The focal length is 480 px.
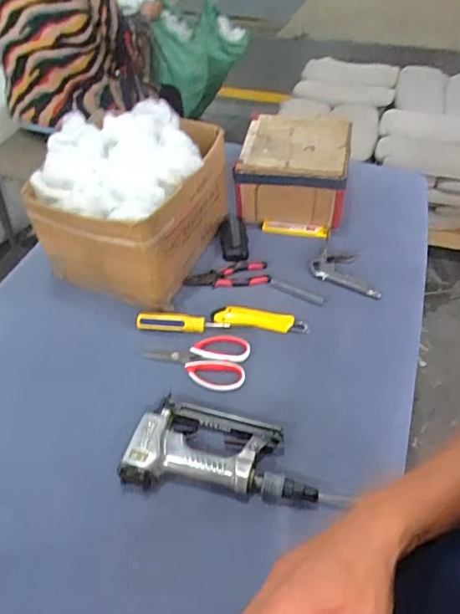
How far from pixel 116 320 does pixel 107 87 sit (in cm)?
131.7

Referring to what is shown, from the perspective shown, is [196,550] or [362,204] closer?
[196,550]

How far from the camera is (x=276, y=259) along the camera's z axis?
3.020ft

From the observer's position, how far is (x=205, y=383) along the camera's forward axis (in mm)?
747

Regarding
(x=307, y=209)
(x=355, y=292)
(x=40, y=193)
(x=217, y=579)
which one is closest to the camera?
(x=217, y=579)

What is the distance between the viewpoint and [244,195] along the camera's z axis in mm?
943

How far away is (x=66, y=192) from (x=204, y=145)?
28.3 cm

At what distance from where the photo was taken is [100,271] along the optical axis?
81.8cm

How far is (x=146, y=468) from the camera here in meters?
0.630

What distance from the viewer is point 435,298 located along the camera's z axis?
1829 millimetres

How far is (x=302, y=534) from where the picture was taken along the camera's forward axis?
607mm

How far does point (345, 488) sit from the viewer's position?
0.627m

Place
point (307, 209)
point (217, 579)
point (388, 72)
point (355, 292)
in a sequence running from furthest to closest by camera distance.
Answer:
point (388, 72), point (307, 209), point (355, 292), point (217, 579)

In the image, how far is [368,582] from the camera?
0.336 m

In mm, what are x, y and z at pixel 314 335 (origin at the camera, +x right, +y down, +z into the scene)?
(142, 48, 809)

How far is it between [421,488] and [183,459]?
347mm

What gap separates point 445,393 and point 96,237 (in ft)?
4.222

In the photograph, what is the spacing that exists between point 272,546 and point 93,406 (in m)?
0.320

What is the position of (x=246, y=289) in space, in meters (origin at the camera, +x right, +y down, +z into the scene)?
(0.030, -0.031, 0.882)

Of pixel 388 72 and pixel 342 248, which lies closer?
pixel 342 248

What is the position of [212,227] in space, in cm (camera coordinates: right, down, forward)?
(-3.6, -15.8, 95.8)

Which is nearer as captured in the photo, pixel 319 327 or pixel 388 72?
pixel 319 327

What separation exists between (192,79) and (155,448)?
2179 mm
